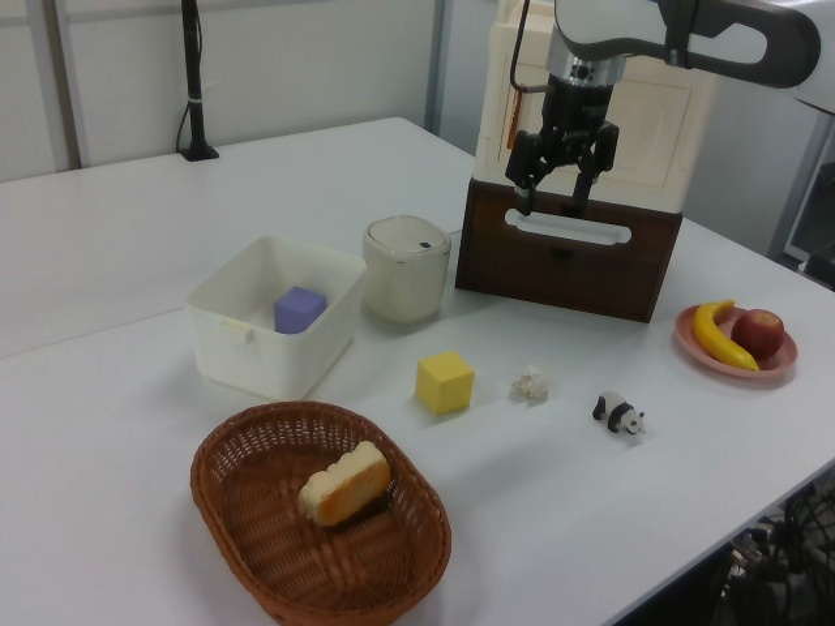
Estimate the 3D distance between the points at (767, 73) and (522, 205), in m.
0.370
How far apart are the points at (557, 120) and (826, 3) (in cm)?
33.7
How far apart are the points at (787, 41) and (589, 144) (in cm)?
34.3
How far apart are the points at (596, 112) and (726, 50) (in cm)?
25.8
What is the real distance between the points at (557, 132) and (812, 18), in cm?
34.6
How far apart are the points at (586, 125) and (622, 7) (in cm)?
21.5
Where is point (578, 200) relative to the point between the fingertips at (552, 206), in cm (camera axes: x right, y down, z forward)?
3.7, -1.1, 1.9
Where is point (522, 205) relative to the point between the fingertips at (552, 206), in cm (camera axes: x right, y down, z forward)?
-4.3, 0.4, -3.8
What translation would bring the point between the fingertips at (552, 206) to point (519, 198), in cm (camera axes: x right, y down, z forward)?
-4.6, -0.5, -3.7
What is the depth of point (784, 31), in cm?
61.6
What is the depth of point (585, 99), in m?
0.890
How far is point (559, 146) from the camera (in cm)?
93.8
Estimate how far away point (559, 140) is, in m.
0.933
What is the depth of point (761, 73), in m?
0.637
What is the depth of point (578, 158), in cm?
96.6
